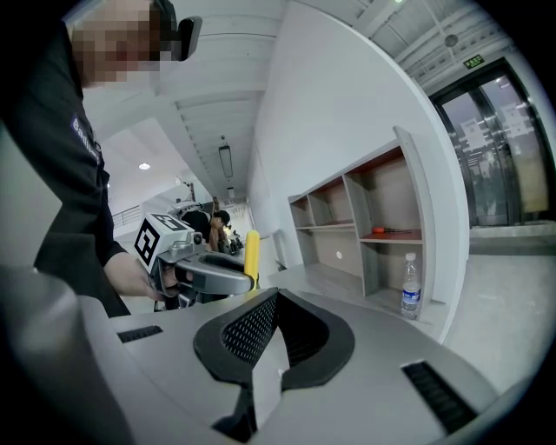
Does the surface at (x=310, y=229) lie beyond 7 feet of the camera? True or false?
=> False.
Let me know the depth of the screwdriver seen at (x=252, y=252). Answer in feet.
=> Around 0.5 feet.
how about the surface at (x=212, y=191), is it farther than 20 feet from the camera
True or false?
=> False.
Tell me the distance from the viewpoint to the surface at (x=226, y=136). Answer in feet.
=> Somewhere near 6.9 feet.
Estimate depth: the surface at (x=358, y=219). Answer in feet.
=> It's roughly 1.6 feet from the lens.
